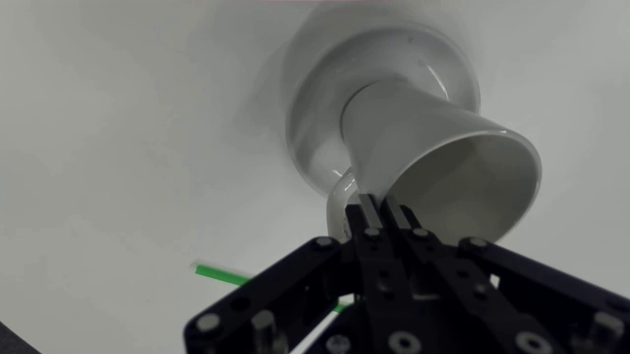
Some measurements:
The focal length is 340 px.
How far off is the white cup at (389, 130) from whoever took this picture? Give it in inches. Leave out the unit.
6.9
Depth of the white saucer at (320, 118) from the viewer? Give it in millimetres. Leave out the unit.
262
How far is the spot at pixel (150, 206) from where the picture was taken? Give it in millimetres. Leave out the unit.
288
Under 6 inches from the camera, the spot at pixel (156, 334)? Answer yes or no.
No
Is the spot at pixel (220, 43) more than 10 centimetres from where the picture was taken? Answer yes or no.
Yes
